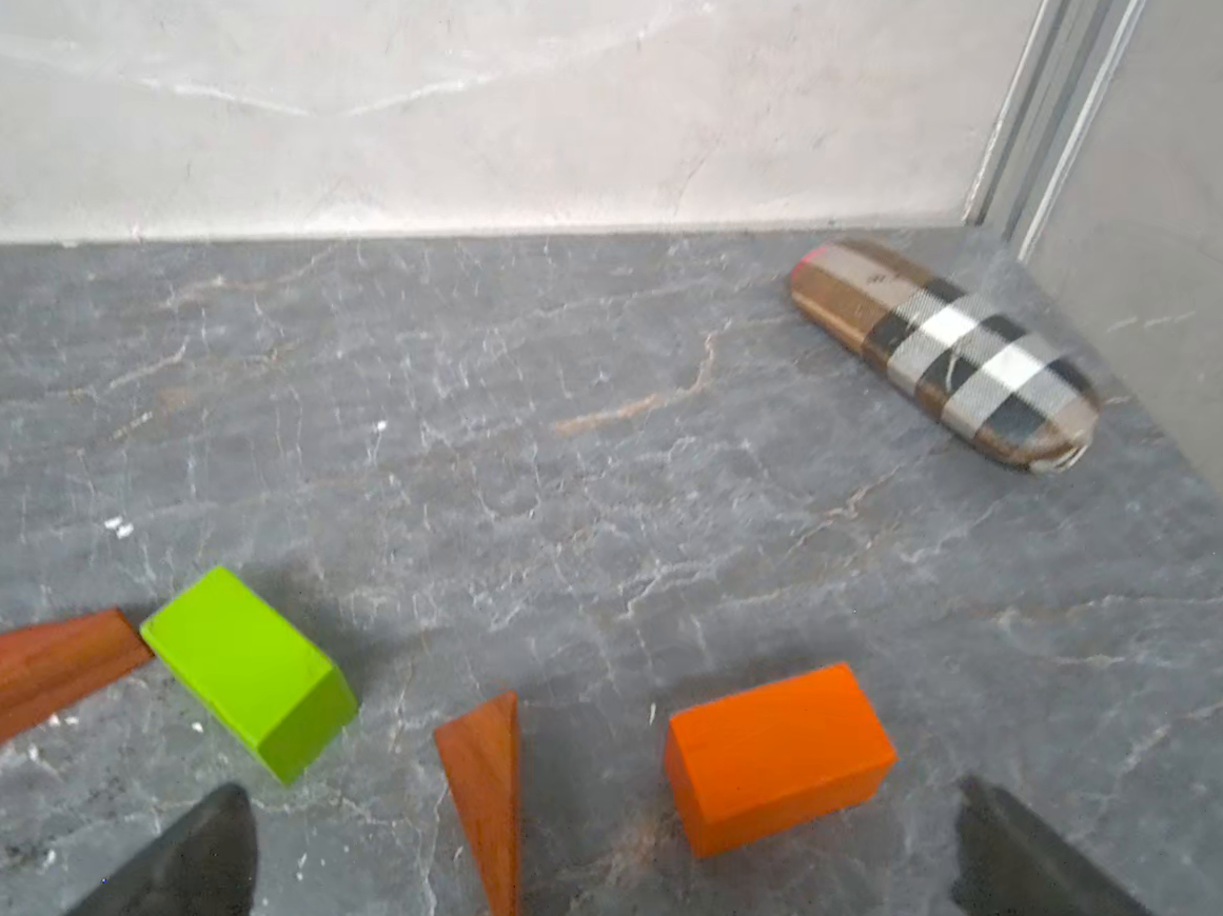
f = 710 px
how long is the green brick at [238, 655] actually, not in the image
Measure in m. 0.066 m
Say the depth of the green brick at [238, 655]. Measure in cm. 21.7 cm
